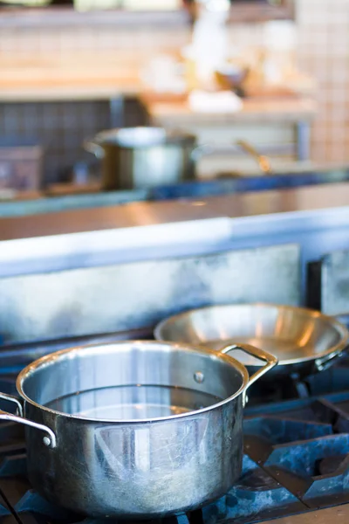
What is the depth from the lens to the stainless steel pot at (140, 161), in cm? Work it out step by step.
Opposite edges: (85, 148), (196, 142)
Real size across the view ≈ 26.4 cm
Size in the image = √((196 − 85)² + (148 − 142)²) = 111 px
Focal length ≈ 1440 px
Depth = focal length × real size ÷ size in the image = 1440 × 26.4 ÷ 111 = 342.5 cm
